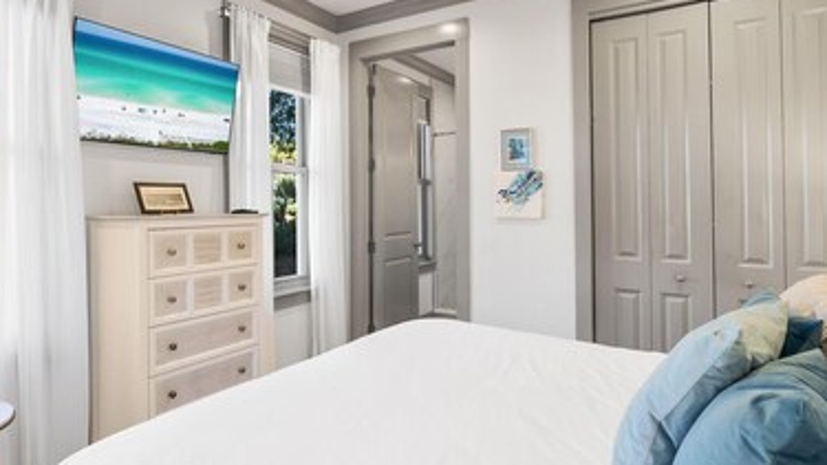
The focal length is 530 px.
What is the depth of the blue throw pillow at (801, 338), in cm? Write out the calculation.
Opposite edges: (784, 338), (822, 338)
Physical size ≈ 8.7 cm
Size in pixels = 822 − 784 = 38 px
Depth = focal length × physical size ÷ size in pixels = 530 × 8.7 ÷ 38 = 121.3 cm
